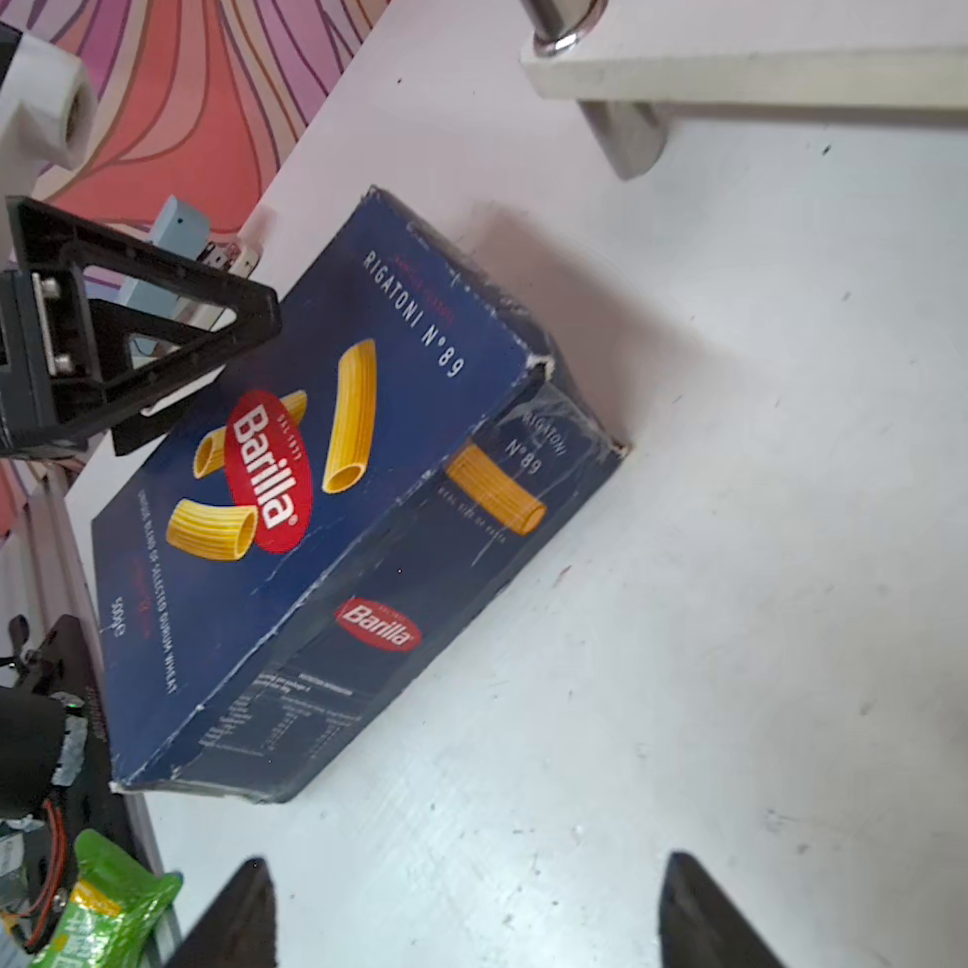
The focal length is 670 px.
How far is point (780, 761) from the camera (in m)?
0.176
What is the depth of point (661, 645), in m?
0.206
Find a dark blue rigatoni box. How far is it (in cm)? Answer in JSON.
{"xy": [283, 596], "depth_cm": 21.7}
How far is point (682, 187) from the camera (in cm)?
27.4
